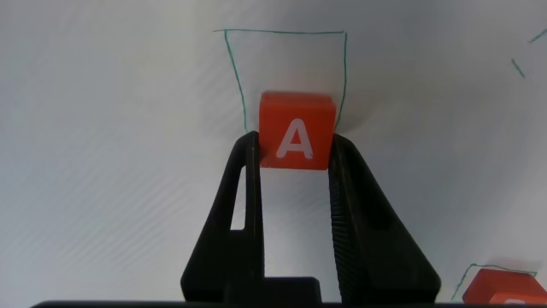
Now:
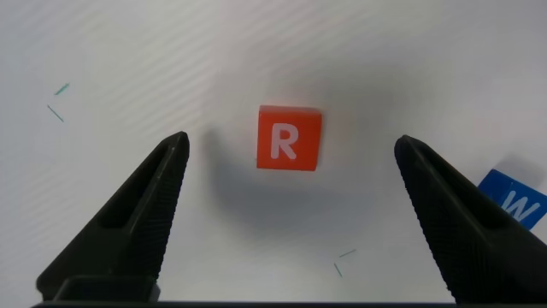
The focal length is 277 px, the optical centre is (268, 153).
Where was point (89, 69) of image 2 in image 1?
out of view
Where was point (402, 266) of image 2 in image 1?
out of view
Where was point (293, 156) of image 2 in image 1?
moved
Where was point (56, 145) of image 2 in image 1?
[503, 110]
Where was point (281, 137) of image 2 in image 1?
moved
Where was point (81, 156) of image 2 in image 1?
[531, 119]
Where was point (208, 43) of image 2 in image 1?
out of view
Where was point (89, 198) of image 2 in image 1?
[516, 169]
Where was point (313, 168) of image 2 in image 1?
moved
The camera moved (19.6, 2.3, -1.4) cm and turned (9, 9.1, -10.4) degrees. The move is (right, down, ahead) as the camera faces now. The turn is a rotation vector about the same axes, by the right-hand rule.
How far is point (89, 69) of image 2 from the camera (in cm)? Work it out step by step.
Match in image 1: out of view, so can't triangulate
Estimated depth ≈ 13.4 cm
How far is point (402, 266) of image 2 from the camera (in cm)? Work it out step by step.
Match in image 1: out of view, so can't triangulate
Estimated depth ≈ 17.6 cm
